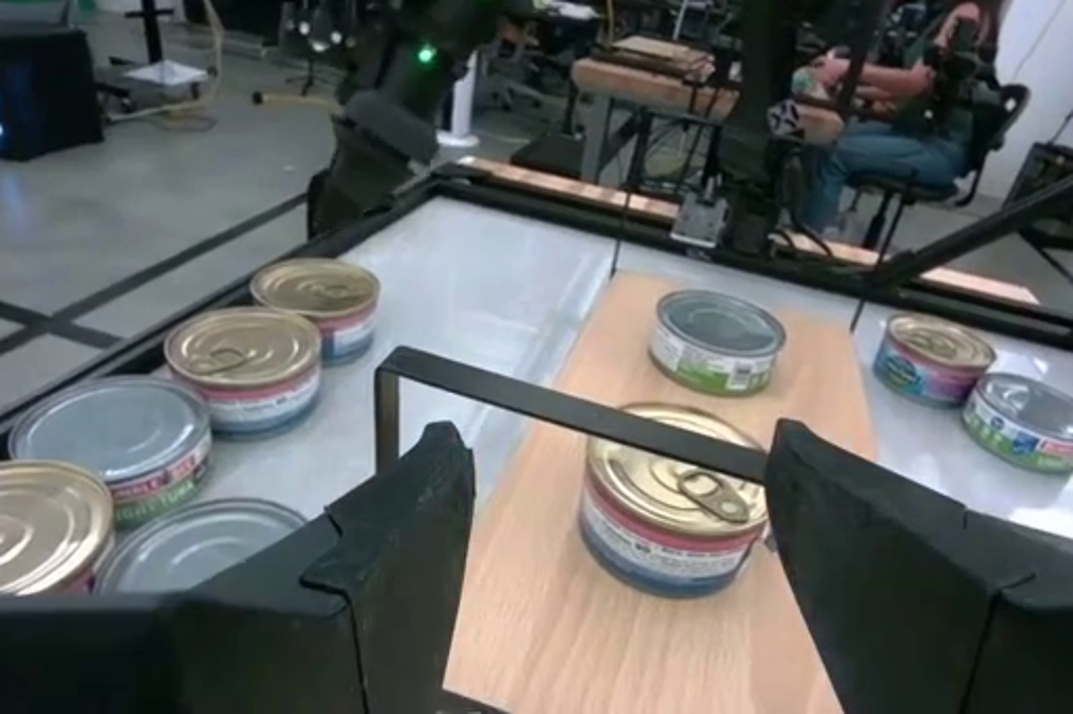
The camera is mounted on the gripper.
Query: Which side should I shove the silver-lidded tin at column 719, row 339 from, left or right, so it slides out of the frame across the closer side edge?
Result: left
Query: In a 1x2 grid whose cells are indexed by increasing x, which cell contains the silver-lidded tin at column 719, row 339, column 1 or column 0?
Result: column 1
